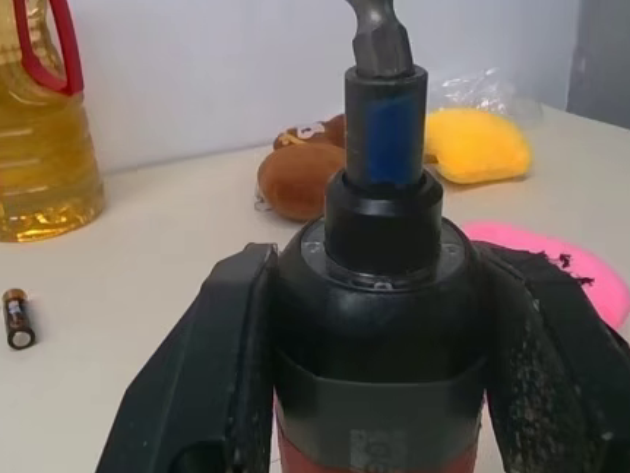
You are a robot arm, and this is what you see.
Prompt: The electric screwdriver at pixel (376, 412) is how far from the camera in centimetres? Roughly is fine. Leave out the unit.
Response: 8

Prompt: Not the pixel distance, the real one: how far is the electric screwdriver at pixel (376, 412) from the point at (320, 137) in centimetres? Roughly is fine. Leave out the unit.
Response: 44

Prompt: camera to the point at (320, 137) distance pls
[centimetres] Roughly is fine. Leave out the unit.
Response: 51

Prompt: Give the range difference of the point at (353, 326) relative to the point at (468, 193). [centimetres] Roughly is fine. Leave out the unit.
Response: -40

